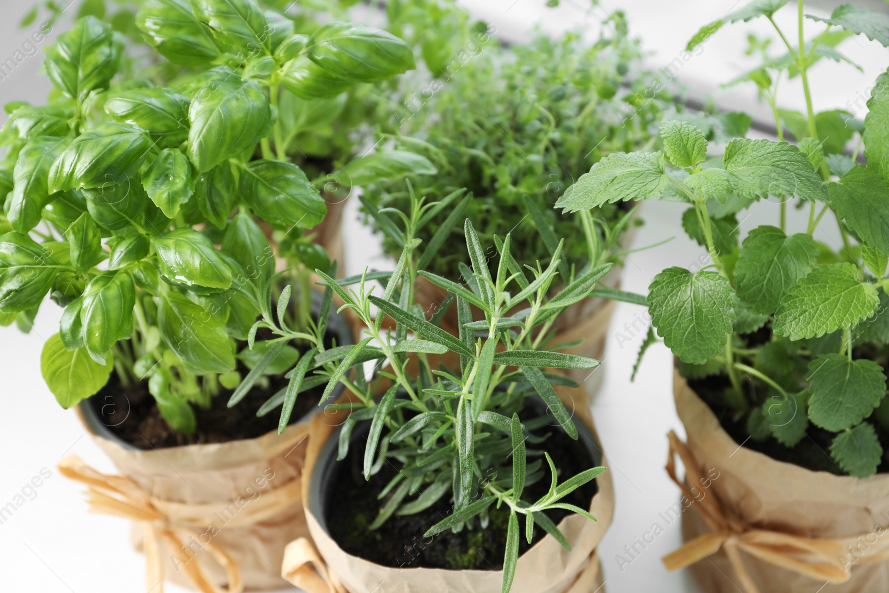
the potted herb plant near column 527, row 159 camera distance (inches) = 21
the basil leaf near column 358, row 53 camera distance (inches) = 17
the green leaf near column 617, row 182 camera distance (inches) = 15
the plant pot near column 565, row 325 camera distance (inches) = 23
